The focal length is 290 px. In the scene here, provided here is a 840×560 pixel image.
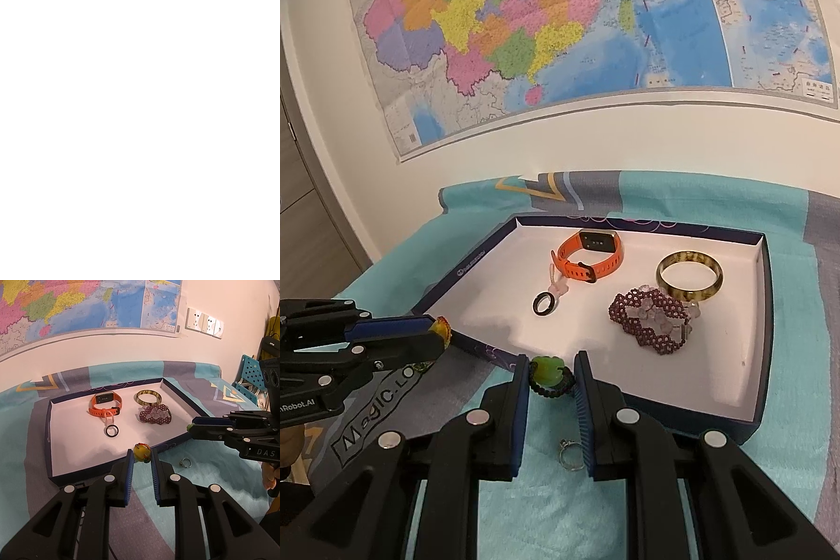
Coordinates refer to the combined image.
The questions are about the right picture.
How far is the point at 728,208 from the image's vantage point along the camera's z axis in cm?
30.4

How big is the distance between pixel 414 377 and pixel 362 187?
3.575 feet

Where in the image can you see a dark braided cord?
[549, 374]

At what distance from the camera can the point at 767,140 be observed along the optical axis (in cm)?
24.1

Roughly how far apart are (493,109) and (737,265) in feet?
1.436

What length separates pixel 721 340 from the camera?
0.184 m

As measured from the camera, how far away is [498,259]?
339 mm

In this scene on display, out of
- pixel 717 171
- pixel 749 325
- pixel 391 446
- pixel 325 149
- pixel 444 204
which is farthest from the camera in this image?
pixel 325 149

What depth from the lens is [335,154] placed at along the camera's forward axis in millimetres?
910

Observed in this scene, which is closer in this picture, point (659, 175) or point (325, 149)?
point (659, 175)

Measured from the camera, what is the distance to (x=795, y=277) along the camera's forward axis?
20.4 cm

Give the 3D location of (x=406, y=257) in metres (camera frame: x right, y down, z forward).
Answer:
(-0.269, -0.042, 0.458)

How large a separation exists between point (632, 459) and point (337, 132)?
1319 millimetres

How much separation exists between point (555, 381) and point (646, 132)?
0.336 metres

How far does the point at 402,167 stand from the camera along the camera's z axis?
68.3 cm

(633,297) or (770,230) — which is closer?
(633,297)

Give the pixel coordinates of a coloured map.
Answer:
[549,37]

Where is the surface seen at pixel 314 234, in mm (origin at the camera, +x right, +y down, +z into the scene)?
(-1161, -235, 992)

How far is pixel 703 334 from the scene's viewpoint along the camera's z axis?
0.193 metres
